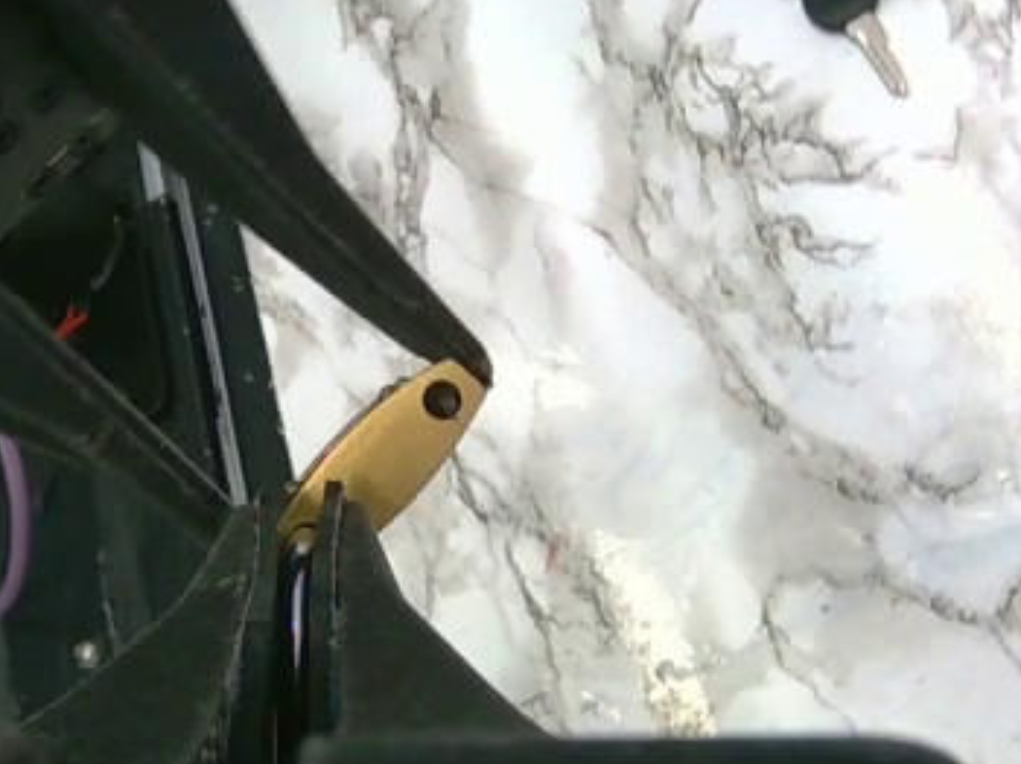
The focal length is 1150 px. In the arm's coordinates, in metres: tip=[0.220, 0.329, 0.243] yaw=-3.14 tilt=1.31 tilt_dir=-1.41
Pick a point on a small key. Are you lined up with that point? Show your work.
Small key: at (835, 1)
Where the gripper would land if lowered vertically: (752, 693)
Gap right in the image: about 0.060 m
Gap up in the image: about 0.214 m
Image right, in the arm's axes = (cos(yaw), sin(yaw)) = (cos(-3.14), sin(-3.14)) = (-1.000, -0.002)
Image up, in the arm's axes = (-sin(yaw), cos(yaw)) = (0.002, -1.000)
Move = gap right * image right + gap up * image up = 0.060 * (-1.000, -0.002) + 0.214 * (0.002, -1.000) = (-0.060, -0.214) m
Target = tip + move = (0.220, 0.329) + (-0.060, -0.214) = (0.160, 0.115) m
Distance to move = sqrt((-0.060)^2 + (-0.214)^2) = 0.222 m
Lined up (within 0.02 m)? 0.222 >= 0.02, so no
